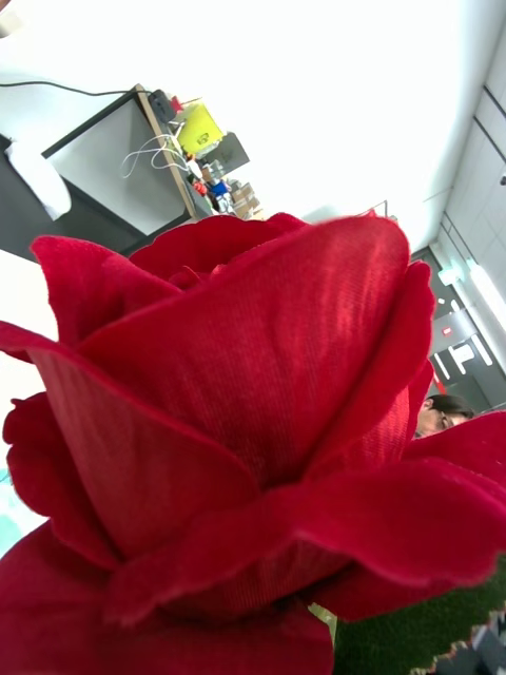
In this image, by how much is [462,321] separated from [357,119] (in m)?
3.143

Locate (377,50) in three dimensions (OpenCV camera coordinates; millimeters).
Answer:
(717, -1627, 2308)

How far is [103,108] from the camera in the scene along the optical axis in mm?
1952

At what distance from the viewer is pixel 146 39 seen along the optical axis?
1.740 metres

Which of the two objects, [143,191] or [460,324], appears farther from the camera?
[460,324]

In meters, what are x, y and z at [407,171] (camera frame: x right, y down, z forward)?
(1.391, -1.481, 3.651)

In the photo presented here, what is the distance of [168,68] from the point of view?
1.896 meters

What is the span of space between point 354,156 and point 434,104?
2.131ft

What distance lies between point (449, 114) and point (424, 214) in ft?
5.239

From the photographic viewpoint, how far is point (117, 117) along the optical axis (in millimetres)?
2029

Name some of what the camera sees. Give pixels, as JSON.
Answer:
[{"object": "red bloom", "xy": [242, 423]}]

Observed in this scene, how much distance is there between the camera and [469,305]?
4998 mm

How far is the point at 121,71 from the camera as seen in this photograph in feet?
5.968

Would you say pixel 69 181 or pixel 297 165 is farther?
pixel 297 165

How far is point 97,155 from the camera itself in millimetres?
2191

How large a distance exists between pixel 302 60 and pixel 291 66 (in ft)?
0.207

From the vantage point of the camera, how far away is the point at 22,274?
1.675ft

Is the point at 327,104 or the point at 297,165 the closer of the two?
the point at 327,104
